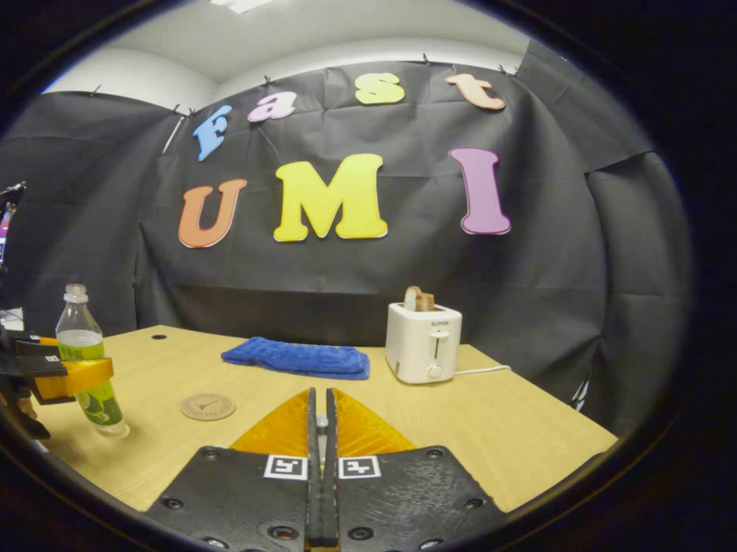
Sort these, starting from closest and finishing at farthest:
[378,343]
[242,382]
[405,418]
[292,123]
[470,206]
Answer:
[405,418] → [242,382] → [470,206] → [378,343] → [292,123]

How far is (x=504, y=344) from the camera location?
24.61 inches

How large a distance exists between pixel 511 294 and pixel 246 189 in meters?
0.921

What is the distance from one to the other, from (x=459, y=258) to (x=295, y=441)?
639 mm

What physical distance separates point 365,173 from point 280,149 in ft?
1.142

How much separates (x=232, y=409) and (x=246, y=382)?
0.380 ft

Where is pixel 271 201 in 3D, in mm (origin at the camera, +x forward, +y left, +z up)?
(724, 305, 279)

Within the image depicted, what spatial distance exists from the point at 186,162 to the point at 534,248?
1.411 metres

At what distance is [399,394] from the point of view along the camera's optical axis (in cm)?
41.0

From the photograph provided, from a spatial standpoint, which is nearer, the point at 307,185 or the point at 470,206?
the point at 470,206

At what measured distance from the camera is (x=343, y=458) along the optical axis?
0.066 metres

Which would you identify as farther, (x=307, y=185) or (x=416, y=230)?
(x=307, y=185)

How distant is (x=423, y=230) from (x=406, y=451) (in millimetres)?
633

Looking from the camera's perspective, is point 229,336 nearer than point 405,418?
No

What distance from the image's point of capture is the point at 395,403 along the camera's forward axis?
14.71 inches

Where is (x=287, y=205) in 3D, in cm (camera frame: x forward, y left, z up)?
(71.6, 24.5, 25.2)

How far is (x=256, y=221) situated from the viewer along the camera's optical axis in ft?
2.359

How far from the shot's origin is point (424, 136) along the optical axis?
0.677 meters

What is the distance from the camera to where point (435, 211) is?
2.118 ft

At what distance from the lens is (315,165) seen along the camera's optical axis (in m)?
0.724

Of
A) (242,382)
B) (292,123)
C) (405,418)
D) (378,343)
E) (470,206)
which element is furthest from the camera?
(292,123)

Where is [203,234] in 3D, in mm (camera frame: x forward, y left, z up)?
(732, 579, 177)

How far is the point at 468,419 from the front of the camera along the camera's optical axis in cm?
30.4
